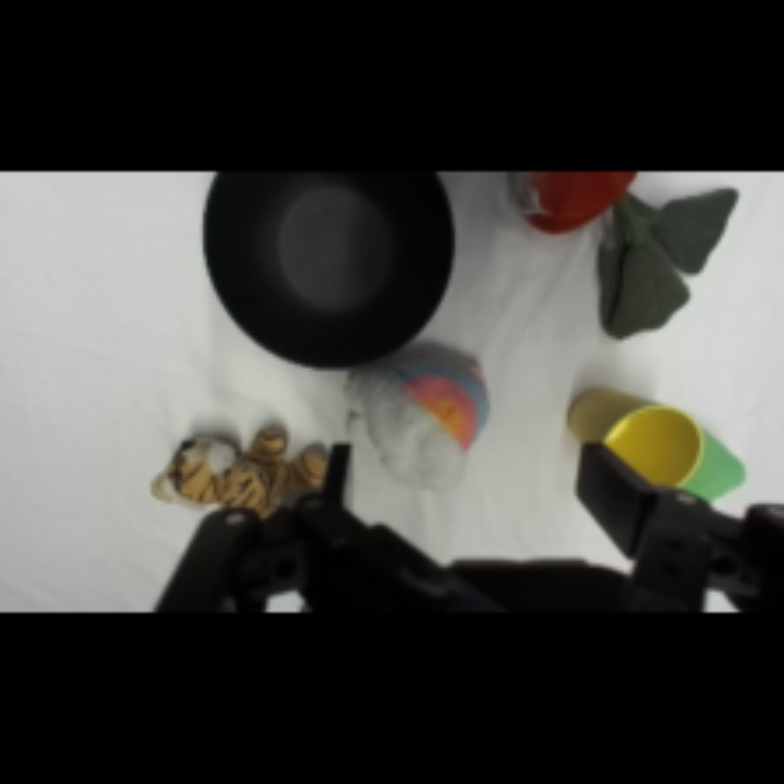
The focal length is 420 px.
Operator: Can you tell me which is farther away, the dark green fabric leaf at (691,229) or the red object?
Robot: The dark green fabric leaf
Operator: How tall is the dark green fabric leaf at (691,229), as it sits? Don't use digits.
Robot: Three centimetres
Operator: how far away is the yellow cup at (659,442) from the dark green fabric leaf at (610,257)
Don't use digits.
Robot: Sixteen centimetres
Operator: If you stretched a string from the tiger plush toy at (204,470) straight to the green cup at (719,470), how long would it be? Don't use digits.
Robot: Forty-five centimetres
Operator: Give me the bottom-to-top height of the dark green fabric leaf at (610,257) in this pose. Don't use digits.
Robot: Three centimetres
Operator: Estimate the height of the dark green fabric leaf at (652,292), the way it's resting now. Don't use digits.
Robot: Four centimetres
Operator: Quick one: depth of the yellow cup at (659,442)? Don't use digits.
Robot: Thirty-six centimetres
